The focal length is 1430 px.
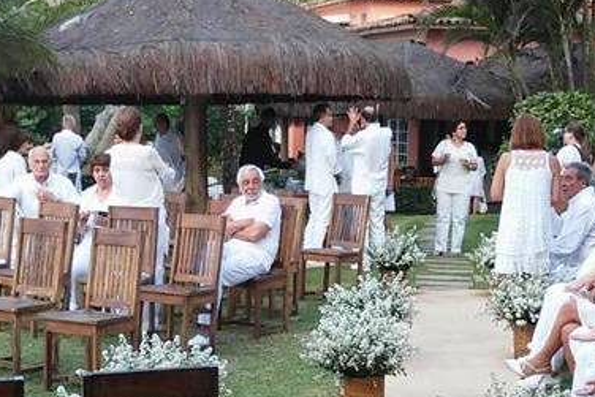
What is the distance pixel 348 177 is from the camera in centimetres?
1869

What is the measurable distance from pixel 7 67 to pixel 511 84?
1648 cm

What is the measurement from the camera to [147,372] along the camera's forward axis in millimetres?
4855

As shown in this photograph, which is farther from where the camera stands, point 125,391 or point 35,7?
point 35,7

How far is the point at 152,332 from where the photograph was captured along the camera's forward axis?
11.5 metres

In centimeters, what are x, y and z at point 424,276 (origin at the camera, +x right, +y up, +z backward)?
(146, -89, -1638)

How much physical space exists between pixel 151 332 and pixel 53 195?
7.78 ft

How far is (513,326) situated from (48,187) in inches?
192

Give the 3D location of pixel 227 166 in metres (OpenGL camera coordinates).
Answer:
(-1.11, 0.50, -22.79)

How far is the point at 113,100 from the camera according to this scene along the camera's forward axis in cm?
1625

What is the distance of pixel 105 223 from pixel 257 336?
1575 mm

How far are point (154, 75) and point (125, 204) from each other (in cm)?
311

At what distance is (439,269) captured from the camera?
1704cm

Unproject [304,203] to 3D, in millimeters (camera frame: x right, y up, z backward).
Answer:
(67, -45, -13274)

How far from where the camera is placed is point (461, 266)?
686 inches

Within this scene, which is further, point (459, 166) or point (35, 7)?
point (35, 7)

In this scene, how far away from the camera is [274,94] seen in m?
15.3

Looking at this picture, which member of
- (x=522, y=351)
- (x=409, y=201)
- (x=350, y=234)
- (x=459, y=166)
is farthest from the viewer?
(x=409, y=201)

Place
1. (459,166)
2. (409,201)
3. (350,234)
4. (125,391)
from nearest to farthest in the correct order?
(125,391) < (350,234) < (459,166) < (409,201)

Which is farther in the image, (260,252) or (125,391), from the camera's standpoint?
(260,252)

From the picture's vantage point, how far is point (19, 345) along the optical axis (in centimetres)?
1027

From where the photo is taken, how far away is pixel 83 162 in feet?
66.0

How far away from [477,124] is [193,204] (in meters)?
15.8
